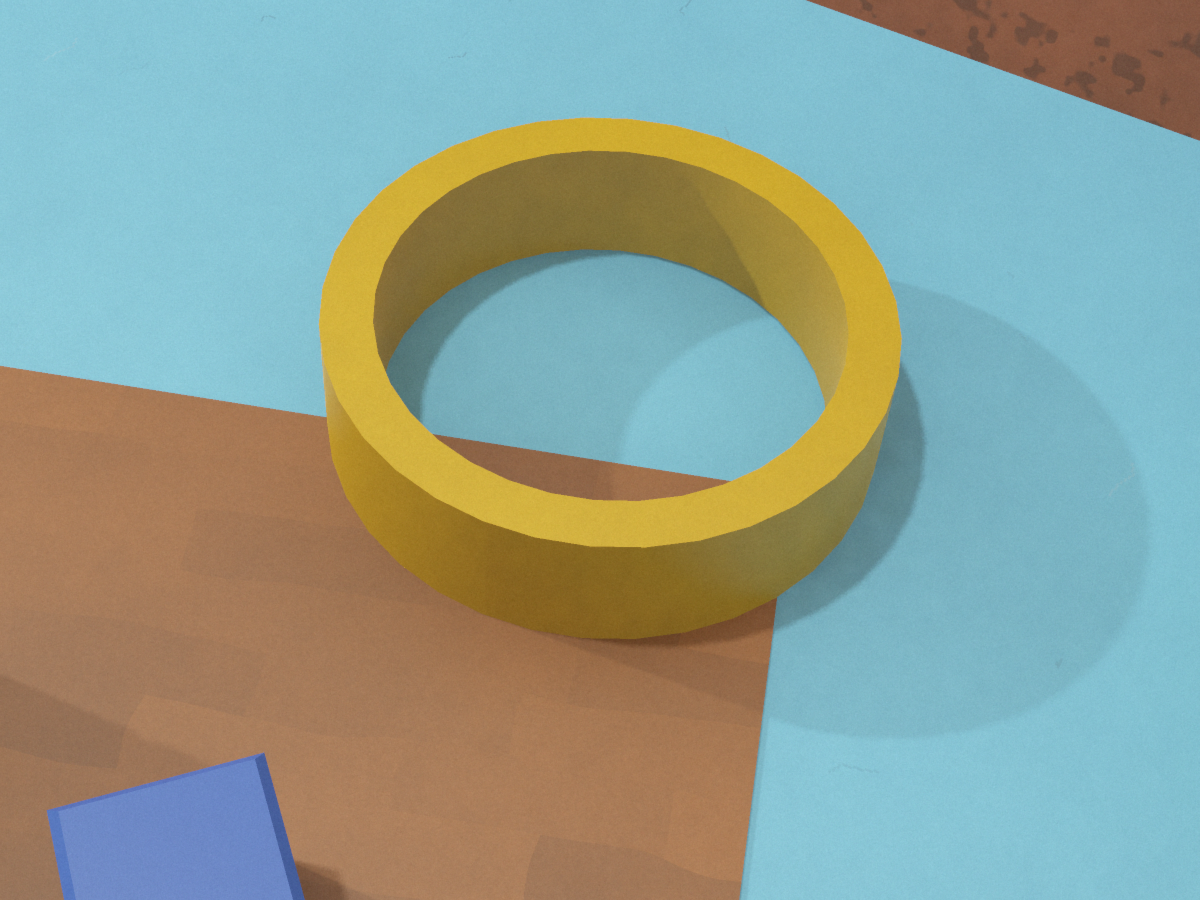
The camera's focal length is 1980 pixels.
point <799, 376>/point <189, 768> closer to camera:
point <189, 768>
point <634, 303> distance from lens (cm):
35.2
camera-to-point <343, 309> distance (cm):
31.4
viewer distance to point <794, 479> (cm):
29.7
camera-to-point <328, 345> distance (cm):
30.9
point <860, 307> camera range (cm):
32.0
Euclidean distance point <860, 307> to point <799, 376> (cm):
2.6
